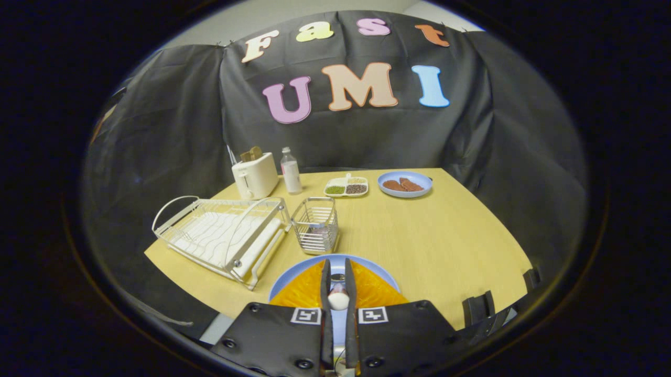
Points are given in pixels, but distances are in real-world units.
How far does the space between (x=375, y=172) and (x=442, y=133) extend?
0.417 meters

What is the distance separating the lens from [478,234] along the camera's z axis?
0.305m

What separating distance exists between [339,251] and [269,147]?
2.822ft

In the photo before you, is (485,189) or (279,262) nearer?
(279,262)

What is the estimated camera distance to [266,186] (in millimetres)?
626

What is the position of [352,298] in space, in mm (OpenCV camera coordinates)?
(8, 70, 84)

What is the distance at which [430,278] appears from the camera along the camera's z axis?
0.807 feet

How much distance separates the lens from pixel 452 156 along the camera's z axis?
71.2cm

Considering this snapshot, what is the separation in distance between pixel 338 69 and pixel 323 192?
716 mm

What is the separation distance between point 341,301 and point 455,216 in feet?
1.442

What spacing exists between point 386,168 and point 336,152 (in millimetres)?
278

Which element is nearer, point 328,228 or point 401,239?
point 328,228

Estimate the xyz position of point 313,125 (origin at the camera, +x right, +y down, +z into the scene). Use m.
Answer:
(-0.132, -0.423, 0.826)

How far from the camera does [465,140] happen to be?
64.9 centimetres

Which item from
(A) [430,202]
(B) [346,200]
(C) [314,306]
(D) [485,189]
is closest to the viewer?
(C) [314,306]

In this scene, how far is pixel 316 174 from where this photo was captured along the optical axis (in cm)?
81.2

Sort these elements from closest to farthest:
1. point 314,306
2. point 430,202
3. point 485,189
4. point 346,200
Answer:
point 314,306, point 430,202, point 346,200, point 485,189

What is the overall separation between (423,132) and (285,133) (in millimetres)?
733

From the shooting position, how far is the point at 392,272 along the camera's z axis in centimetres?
28.3

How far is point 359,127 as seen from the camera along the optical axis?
0.782 metres

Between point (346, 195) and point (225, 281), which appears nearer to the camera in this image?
point (225, 281)

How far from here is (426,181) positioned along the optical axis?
55.6 centimetres

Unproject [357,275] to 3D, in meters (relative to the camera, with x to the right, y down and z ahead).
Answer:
(0.014, 0.067, 0.113)
